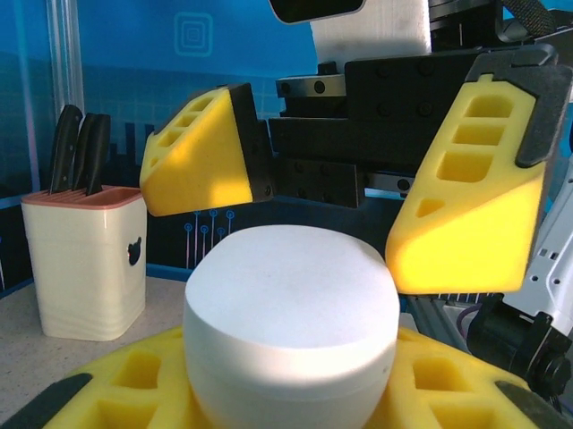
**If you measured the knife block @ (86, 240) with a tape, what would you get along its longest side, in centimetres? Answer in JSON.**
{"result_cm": 21.5}

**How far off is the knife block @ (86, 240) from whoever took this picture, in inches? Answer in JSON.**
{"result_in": 17.7}

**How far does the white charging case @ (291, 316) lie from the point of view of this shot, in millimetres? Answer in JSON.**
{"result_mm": 55}

